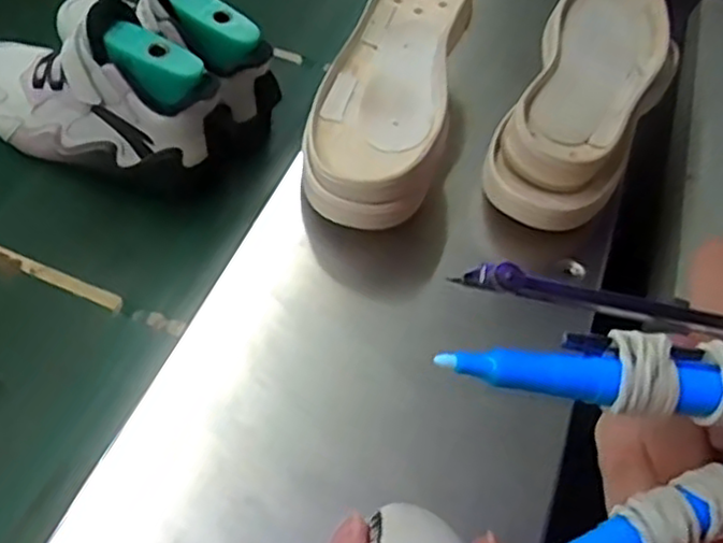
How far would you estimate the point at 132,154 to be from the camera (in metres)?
0.524

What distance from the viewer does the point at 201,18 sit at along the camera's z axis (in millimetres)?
521

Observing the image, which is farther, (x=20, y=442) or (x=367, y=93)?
(x=367, y=93)

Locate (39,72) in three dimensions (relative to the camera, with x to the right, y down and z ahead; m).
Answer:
(-0.248, -0.153, 0.536)

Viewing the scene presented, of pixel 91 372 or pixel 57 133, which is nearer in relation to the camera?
pixel 91 372

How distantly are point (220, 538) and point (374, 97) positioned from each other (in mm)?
317

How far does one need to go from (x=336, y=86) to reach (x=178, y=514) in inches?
12.55

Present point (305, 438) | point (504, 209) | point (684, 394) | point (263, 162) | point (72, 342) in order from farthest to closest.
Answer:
point (263, 162) → point (504, 209) → point (72, 342) → point (305, 438) → point (684, 394)

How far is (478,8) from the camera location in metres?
0.950

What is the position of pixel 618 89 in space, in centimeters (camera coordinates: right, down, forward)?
(19.0, -13.6, 56.5)

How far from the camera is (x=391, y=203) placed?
1.610ft

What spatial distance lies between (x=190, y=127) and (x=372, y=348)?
7.90 inches

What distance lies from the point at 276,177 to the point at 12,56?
0.237 metres

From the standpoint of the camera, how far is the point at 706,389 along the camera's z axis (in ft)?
0.526

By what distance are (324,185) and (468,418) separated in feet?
0.569

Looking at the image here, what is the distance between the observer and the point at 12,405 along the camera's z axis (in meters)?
0.438

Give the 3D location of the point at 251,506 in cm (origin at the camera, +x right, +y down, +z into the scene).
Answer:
(-6.0, 12.6, 39.6)

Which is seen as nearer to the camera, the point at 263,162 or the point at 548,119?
the point at 548,119

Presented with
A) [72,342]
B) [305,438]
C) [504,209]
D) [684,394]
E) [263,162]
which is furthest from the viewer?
[263,162]

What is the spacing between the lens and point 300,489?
40.7 cm

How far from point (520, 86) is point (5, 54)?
0.654 m

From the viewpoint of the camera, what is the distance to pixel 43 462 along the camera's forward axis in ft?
1.392

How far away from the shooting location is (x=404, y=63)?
54.8cm
